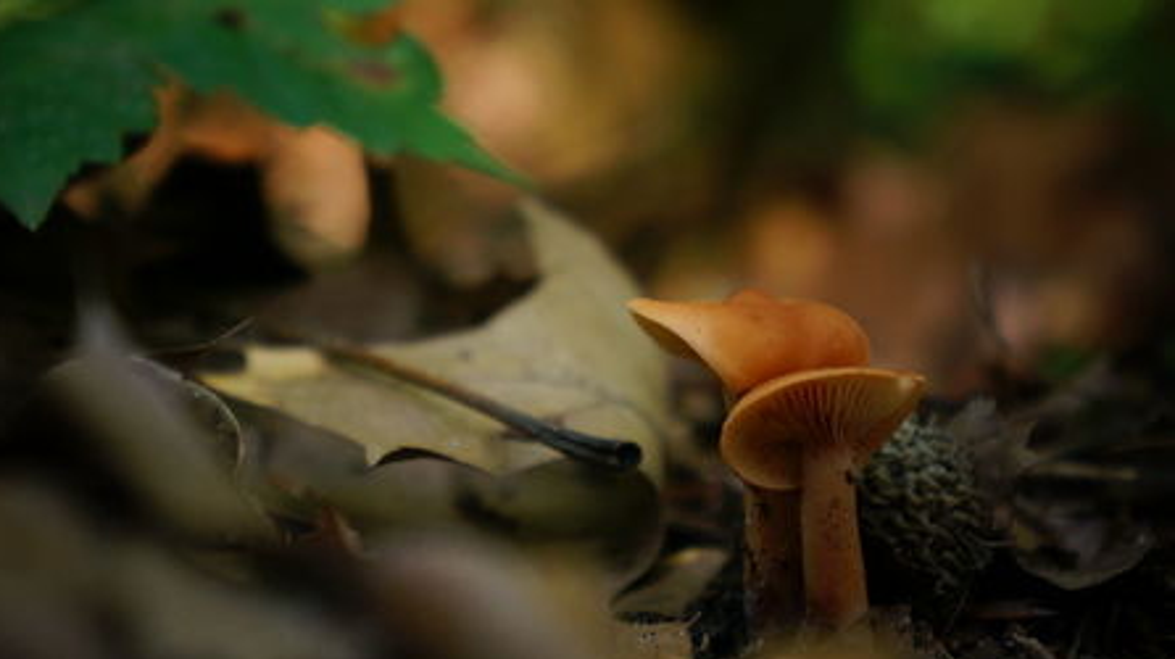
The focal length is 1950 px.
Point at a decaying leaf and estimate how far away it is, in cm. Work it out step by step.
Position in the image: (496, 362)
Opposite edges: (212, 383), (649, 346)
Apparent span = sqrt((649 - 212)**2 + (383 - 346)**2) = 439 px
Real span ~ 7.9 cm
Depth = focal length * real span / apparent span = 1950 * 7.9 / 439 = 35.1 cm
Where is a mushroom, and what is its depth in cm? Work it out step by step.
Position in the image: (741, 367)
Opposite edges: (746, 291), (783, 623)
Apparent span = sqrt((783 - 746)**2 + (623 - 291)**2) = 334 px
Real span ~ 4.8 cm
Depth = focal length * real span / apparent span = 1950 * 4.8 / 334 = 28.0 cm
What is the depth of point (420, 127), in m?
0.389
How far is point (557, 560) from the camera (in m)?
0.311
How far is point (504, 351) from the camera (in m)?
0.356
